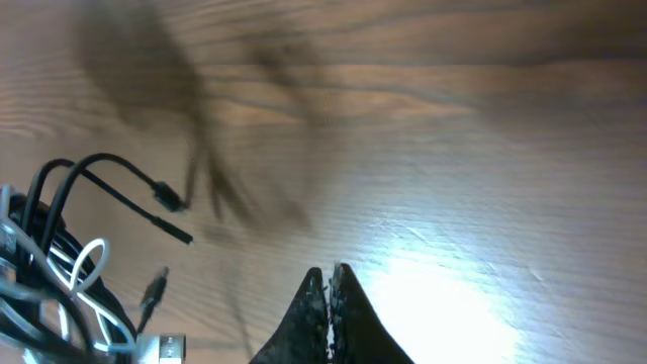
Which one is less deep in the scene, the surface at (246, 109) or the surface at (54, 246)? surface at (54, 246)
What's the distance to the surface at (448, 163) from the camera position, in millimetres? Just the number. 173
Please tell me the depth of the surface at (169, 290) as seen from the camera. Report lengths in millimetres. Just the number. 313
